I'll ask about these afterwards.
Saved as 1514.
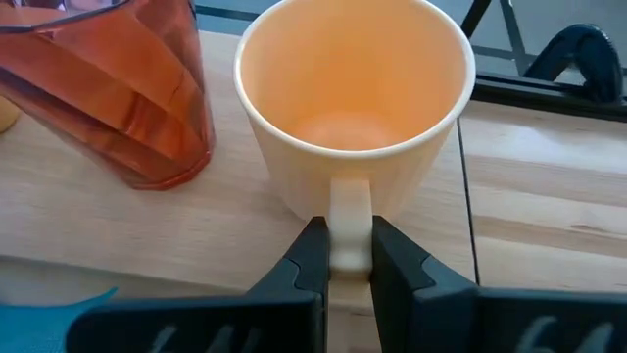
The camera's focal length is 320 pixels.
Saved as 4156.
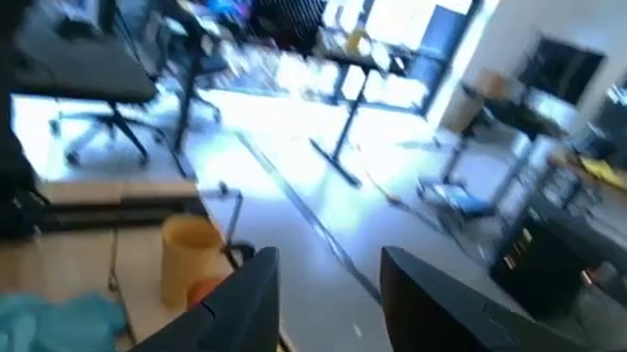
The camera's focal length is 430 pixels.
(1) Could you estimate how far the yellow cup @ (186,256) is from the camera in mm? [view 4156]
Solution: 612
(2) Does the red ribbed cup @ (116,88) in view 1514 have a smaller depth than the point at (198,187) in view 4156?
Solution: yes
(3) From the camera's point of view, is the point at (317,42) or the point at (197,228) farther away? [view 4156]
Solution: point at (317,42)
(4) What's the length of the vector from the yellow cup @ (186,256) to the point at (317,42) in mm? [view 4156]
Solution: 2206
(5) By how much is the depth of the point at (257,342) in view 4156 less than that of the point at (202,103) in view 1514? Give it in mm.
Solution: 96
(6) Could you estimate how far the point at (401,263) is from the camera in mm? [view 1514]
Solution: 72
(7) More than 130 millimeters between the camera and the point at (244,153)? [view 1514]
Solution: yes
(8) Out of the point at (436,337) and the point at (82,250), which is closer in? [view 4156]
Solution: point at (436,337)
